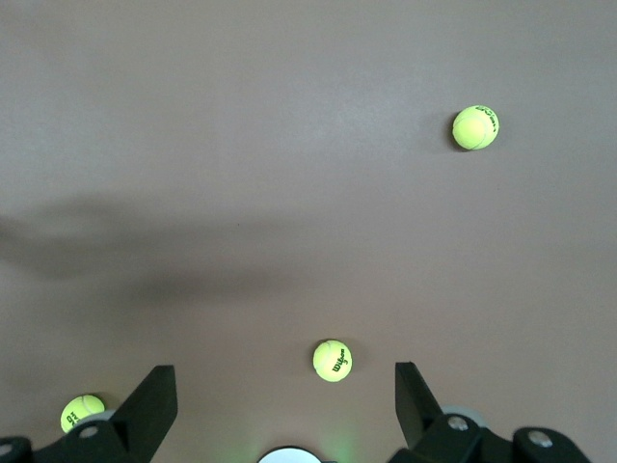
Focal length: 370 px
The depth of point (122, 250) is 642 mm.
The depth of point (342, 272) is 657 mm.
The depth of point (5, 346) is 674 mm.
